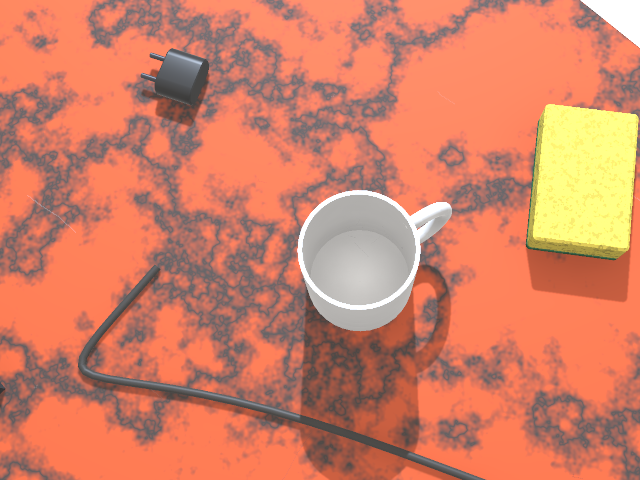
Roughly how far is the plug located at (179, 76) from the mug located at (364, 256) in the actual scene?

20.8 centimeters

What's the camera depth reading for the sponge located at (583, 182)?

67.9 centimeters

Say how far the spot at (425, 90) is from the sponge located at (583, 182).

14.9 centimeters

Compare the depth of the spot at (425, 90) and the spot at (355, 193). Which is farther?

the spot at (425, 90)

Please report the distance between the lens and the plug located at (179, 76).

72.7 centimeters

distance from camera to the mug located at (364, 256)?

70.4 centimeters

